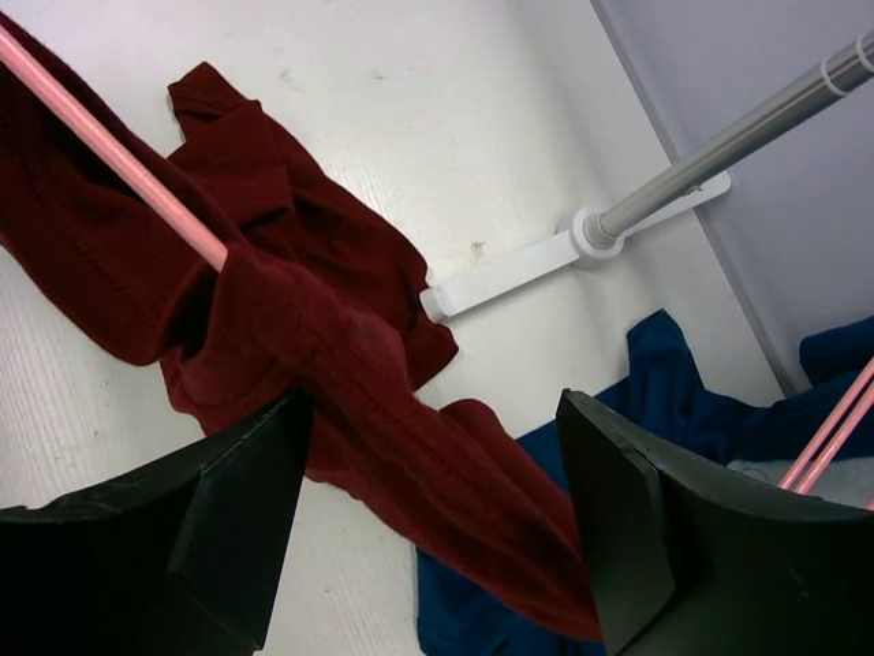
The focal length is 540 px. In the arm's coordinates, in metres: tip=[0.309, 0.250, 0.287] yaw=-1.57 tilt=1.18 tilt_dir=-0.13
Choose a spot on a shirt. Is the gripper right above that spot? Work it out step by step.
Shirt: pixel (342, 357)
Spot straight below the gripper: (331, 460)
Offset right in the image ~ -0.027 m (measured parallel to the ground, though from here the point appears right of the landing spot)
Offset up in the image ~ 0.007 m
Image right, in the arm's axes = (cos(yaw), sin(yaw)) = (cos(-1.57), sin(-1.57)) = (0.001, -1.000)
Image up, in the arm's axes = (-sin(yaw), cos(yaw)) = (1.000, 0.001)
Move = offset right * image right + offset up * image up = -0.027 * (0.001, -1.000) + 0.007 * (1.000, 0.001) = (0.007, 0.027) m
Goal = tip + move = (0.309, 0.250) + (0.007, 0.027) = (0.316, 0.277) m
Length of the move = sqrt(0.007**2 + 0.027**2) = 0.028 m
Lined up (within 0.02 m)? 0.028 >= 0.02, so no
